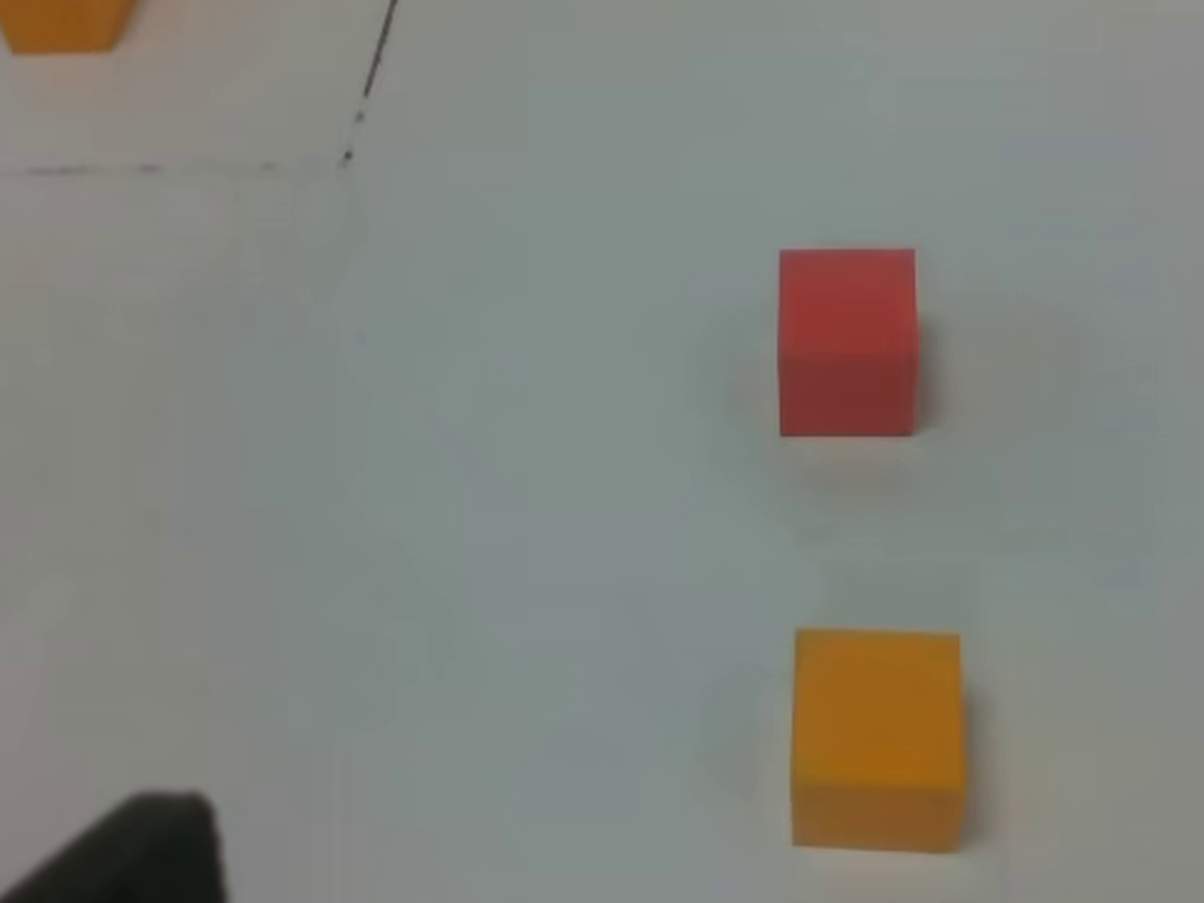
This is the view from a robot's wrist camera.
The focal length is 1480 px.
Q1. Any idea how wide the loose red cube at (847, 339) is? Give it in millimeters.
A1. 39 millimeters

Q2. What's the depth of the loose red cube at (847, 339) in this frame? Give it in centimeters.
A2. I'd say 42 centimeters.

